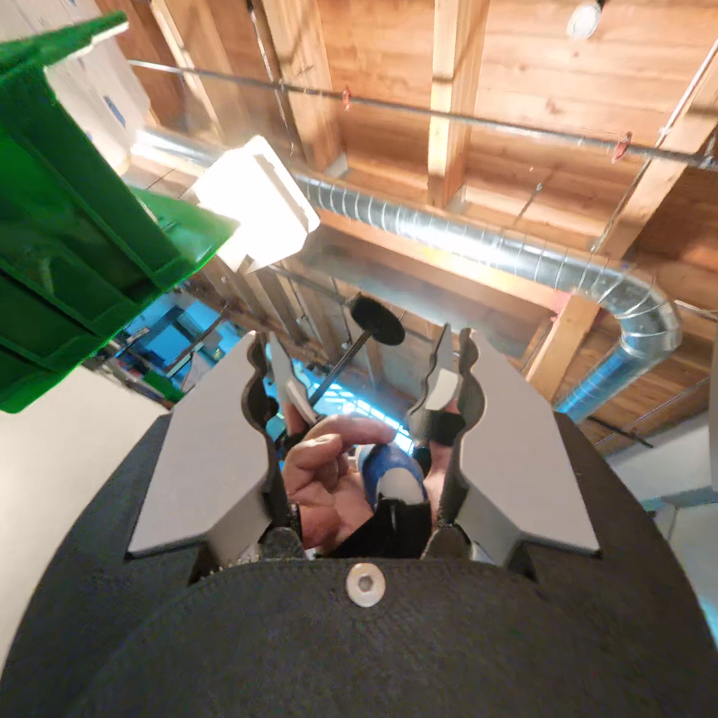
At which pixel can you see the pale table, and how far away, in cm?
(42, 482), 18.3 cm

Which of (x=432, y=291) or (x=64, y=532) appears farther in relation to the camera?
(x=432, y=291)

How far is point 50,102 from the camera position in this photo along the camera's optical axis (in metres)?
0.14

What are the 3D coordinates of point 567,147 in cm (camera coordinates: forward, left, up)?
(207.2, -133.6, 134.8)

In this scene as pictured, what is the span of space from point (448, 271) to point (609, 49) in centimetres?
147.7

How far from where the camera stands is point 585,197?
2211 millimetres

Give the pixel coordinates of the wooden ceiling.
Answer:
(521, 86)

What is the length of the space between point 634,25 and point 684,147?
0.65 metres

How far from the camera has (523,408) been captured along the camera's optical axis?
0.09 meters

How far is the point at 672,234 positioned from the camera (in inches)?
80.02

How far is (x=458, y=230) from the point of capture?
6.889 feet

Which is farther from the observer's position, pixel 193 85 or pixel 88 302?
pixel 193 85

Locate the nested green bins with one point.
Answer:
[55, 240]

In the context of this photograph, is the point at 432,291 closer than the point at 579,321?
No

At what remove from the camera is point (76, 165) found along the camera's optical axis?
0.15m

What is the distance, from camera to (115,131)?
629 mm

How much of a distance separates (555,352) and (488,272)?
2.640 feet

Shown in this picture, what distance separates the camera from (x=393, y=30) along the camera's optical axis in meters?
2.21

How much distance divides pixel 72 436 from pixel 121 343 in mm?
4887

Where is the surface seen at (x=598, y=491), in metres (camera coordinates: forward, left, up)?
(0.067, -0.051, -0.028)
